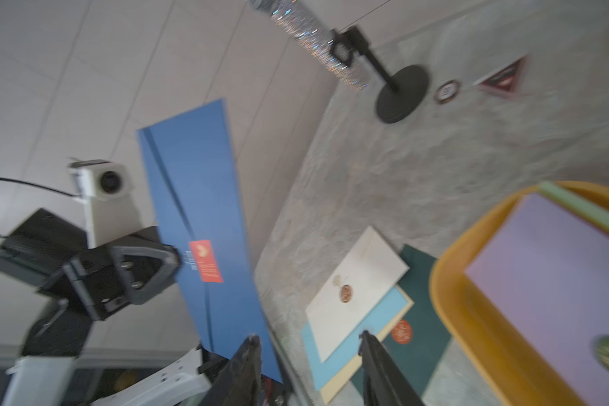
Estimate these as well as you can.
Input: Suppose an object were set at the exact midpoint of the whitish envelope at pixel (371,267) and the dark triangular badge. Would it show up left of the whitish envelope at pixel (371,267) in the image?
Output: No
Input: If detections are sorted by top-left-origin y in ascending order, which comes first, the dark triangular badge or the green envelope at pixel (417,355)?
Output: The dark triangular badge
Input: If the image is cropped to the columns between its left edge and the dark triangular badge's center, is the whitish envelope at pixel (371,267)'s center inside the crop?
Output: Yes
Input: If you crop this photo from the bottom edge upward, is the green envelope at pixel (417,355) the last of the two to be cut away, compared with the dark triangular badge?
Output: No
